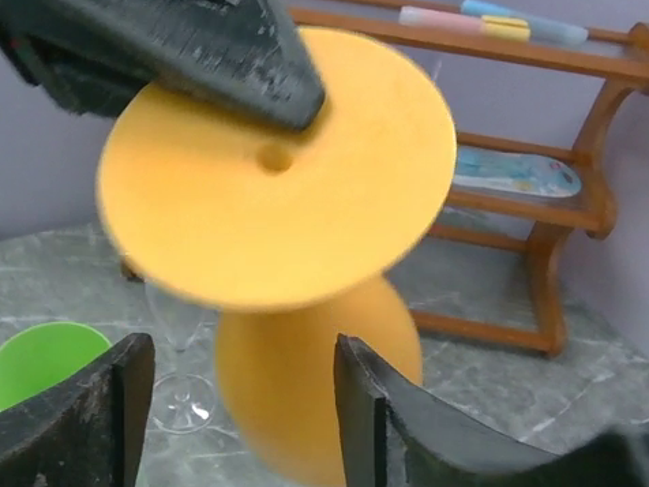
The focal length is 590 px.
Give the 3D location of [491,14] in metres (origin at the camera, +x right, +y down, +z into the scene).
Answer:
(0.154, -0.214, 0.582)

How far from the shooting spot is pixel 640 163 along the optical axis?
0.674 metres

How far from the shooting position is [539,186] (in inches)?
25.29

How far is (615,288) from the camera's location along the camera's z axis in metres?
0.724

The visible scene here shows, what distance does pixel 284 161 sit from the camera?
0.424 ft

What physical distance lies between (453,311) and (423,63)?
1.321 ft

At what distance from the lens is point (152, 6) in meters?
0.136

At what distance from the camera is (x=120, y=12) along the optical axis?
0.440 feet

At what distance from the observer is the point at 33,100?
25.09 inches

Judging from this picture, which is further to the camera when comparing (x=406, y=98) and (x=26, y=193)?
(x=26, y=193)

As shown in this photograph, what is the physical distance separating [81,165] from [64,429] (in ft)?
2.267

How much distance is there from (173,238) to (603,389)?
25.30 inches

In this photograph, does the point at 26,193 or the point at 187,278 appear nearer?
the point at 187,278

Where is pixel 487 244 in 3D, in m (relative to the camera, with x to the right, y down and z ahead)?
(0.208, 0.003, 0.791)

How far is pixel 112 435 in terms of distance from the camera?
11.3cm

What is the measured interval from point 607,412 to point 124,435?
0.615 meters

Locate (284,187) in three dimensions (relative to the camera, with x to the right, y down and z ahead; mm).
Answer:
(-9, -11, 122)

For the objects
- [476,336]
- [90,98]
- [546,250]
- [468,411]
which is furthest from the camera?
[546,250]

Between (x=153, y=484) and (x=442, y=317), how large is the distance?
1.153 ft

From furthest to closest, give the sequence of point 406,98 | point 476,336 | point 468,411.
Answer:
point 476,336 > point 468,411 > point 406,98

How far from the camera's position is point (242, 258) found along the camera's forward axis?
0.112 meters

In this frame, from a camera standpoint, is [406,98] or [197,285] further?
[406,98]

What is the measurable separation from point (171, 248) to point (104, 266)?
0.605 metres
